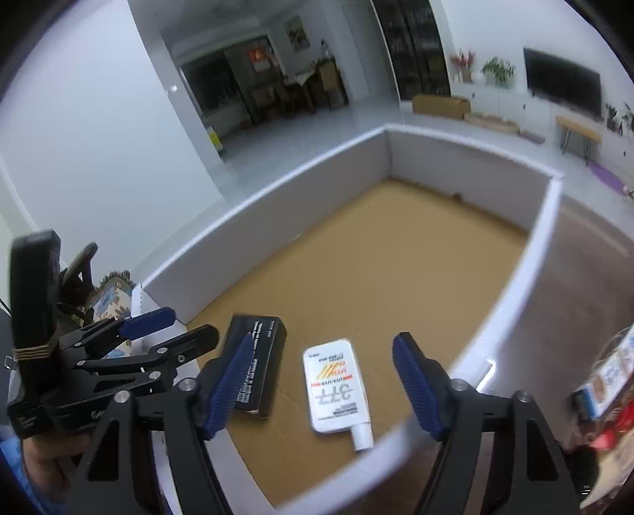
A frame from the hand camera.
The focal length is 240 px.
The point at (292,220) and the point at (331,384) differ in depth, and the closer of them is the point at (331,384).
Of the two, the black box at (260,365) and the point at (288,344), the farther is the point at (288,344).
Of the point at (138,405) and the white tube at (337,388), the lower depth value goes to the point at (138,405).
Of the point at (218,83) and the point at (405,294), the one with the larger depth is the point at (218,83).
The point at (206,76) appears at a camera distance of 281.2 cm.
